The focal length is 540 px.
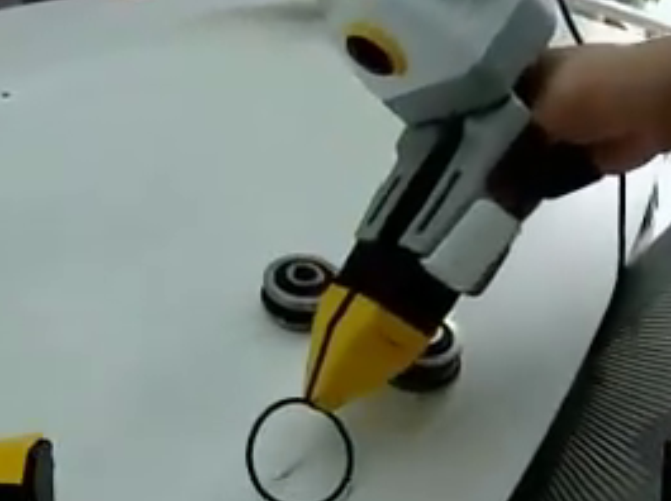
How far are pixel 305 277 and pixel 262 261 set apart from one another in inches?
1.76

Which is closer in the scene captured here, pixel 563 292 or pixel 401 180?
pixel 401 180

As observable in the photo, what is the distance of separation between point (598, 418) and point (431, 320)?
13.1 centimetres

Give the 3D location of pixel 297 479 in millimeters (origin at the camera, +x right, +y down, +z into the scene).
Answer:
(-16, 91, 200)

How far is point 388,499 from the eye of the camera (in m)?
0.195

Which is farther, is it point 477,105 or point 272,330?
point 272,330

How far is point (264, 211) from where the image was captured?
359mm

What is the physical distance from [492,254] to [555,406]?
0.362 ft

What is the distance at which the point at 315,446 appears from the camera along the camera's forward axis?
0.701 feet

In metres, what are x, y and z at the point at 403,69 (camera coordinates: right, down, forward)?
(0.025, -0.068, 0.192)

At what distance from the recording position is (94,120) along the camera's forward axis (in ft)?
1.505

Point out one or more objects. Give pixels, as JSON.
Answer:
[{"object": "ring", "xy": [302, 456]}]

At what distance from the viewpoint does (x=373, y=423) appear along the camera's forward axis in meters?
0.226

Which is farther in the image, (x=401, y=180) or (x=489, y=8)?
(x=401, y=180)

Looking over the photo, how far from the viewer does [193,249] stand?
0.316 meters

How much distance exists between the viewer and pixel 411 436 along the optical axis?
8.73 inches

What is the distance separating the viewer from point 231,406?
0.227 m

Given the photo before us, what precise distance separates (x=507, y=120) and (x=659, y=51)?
91 millimetres
